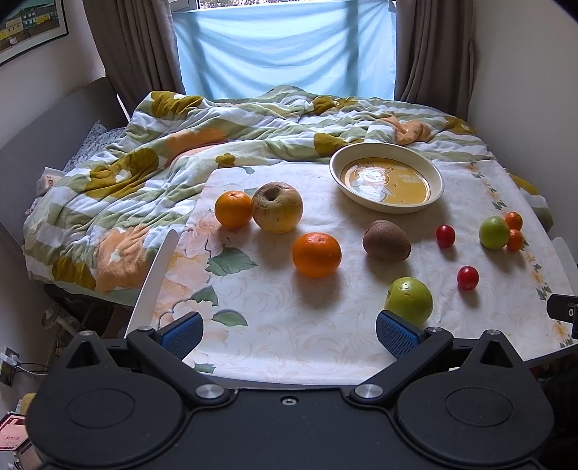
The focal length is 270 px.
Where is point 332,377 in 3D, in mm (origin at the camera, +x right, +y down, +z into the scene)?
(42, 120, 237)

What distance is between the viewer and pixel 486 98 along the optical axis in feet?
2.928

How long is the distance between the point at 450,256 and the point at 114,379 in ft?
1.245

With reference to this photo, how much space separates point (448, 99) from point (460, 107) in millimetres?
86

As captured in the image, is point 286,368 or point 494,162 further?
point 494,162

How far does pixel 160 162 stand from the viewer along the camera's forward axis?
888 mm

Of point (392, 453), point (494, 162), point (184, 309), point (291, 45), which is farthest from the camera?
point (291, 45)

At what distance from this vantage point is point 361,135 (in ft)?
2.918

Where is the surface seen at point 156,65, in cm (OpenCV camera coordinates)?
(-73.3, -103.4, 109.1)

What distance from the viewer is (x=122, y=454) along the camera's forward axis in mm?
34

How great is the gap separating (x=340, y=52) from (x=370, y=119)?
633 mm

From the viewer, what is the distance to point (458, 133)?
919mm

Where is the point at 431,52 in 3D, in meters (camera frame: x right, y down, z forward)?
(0.747, -1.048, 0.968)

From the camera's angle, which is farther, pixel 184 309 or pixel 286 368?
pixel 184 309

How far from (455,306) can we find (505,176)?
1.254 ft

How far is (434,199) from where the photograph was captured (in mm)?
348

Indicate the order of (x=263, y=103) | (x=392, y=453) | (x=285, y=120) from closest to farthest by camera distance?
(x=392, y=453)
(x=285, y=120)
(x=263, y=103)

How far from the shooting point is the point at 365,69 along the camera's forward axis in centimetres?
126.9

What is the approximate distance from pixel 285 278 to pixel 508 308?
30.1cm

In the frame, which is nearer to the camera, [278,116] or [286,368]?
[286,368]

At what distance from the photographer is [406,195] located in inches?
15.75

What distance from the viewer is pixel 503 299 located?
0.880 ft

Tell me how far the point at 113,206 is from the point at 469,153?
4.201 ft
